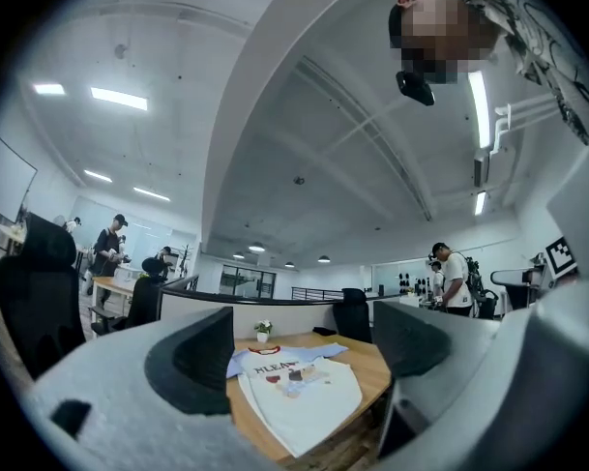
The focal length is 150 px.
Operator: how far is it the spot at x=198, y=118 to the spot at x=283, y=174
[centimeters]
Robot: Measured point to point, the spot at x=198, y=118 and the spot at x=283, y=174 are 209 cm apart.
Operator: Which of the spot at x=415, y=236 and the spot at x=245, y=170 is at the greater distance from the camera?
Robot: Comparing the spot at x=245, y=170 and the spot at x=415, y=236, the more distant object is the spot at x=415, y=236.
Operator: i need the depth for the spot at x=192, y=130
[centimeters]
Robot: Measured from the camera, the spot at x=192, y=130 is 225 cm away.
Operator: How far is the spot at x=283, y=174 from me, looking through this camera in centimeters?
Robot: In this image, the depth of the spot at x=283, y=174 is roughly 316 cm.
